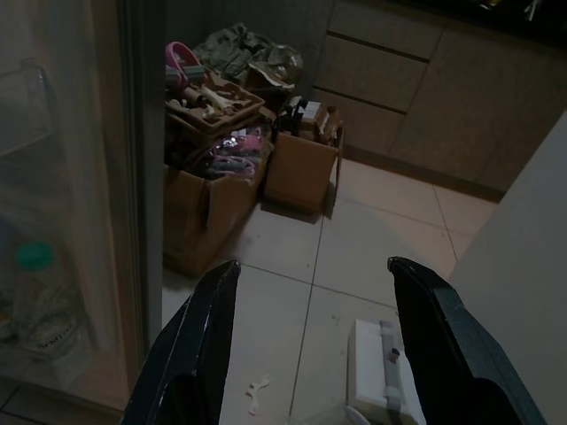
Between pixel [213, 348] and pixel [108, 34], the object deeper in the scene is pixel [108, 34].
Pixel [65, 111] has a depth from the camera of 263mm.
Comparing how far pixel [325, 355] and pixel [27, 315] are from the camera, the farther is pixel [325, 355].
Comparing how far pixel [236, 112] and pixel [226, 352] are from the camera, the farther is pixel [236, 112].
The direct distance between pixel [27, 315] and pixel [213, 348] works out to 374mm.
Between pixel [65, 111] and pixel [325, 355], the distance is 800mm.
